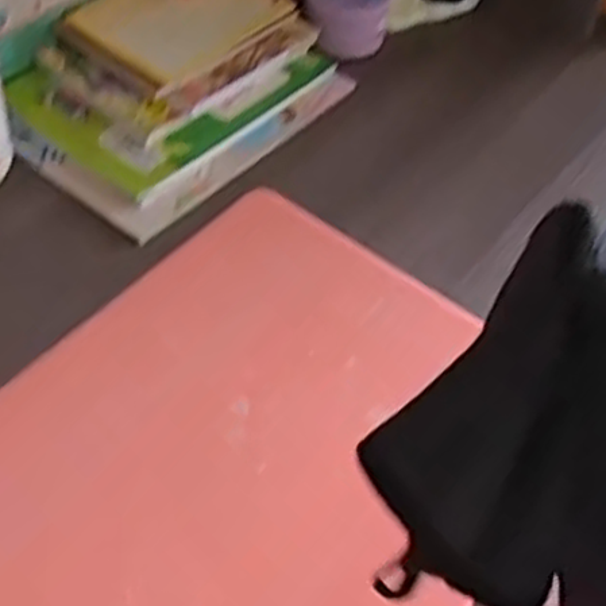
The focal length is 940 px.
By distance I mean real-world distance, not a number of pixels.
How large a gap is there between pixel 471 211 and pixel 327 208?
0.24 meters

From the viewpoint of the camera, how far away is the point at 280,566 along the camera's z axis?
1.863ft

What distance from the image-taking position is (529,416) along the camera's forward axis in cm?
33.5

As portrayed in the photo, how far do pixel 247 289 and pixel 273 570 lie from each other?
0.21 metres

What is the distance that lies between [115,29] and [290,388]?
39.9cm

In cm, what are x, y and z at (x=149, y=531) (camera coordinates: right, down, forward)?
(-9.3, 13.8, 57.2)

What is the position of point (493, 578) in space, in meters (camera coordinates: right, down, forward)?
(0.070, 0.101, 0.350)

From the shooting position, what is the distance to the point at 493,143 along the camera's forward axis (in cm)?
143.5

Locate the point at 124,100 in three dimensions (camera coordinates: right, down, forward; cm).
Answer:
(-14.8, -16.8, 76.7)

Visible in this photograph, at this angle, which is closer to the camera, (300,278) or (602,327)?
(602,327)

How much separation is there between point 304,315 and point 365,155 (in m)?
0.83

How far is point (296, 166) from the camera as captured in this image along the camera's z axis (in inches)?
58.99

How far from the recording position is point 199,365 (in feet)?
2.08

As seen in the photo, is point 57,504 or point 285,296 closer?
point 57,504

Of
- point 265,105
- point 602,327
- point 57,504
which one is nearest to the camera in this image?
point 602,327

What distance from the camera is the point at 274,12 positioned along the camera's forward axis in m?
0.87

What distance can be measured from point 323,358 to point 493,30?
2.190ft

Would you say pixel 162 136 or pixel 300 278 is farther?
pixel 162 136

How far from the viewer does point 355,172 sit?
1.51 m

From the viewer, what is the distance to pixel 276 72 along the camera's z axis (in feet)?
2.72

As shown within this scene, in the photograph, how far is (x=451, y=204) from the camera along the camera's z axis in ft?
5.09

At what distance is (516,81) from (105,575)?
922 mm

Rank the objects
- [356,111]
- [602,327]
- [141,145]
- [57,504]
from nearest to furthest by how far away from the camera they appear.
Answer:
[602,327], [57,504], [141,145], [356,111]
